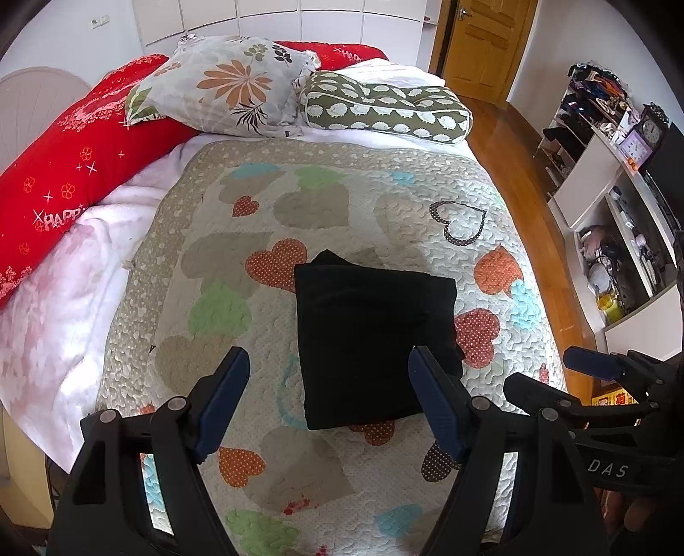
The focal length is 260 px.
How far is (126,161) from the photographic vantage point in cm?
43.7

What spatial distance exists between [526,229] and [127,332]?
66.59 inches

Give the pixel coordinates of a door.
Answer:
[483,43]

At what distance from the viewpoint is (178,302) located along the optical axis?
348 millimetres

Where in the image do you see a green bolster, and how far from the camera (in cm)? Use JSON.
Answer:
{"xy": [384, 107], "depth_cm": 50.0}

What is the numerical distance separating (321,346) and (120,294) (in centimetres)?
35.4

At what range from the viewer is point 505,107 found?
2060 millimetres

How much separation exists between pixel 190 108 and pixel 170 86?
8.4cm

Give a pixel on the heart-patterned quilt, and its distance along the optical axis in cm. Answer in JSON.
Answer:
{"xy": [324, 205], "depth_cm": 42.9}

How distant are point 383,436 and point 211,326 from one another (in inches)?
10.52

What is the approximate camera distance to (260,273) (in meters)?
0.38

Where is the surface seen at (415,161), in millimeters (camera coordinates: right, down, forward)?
(187, -255, 510)

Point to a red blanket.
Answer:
(72,170)

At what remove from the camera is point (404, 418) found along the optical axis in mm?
285

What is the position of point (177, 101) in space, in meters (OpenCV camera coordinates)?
(-0.331, -0.387, 0.404)

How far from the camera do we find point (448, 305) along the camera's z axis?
1.032 feet

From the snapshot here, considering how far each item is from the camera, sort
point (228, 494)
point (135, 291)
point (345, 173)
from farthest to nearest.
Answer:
point (345, 173), point (135, 291), point (228, 494)

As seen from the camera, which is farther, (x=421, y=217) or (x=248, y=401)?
(x=421, y=217)

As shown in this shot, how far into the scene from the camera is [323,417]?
24.6 centimetres

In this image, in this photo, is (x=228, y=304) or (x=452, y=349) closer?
(x=452, y=349)

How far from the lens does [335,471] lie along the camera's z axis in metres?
0.25
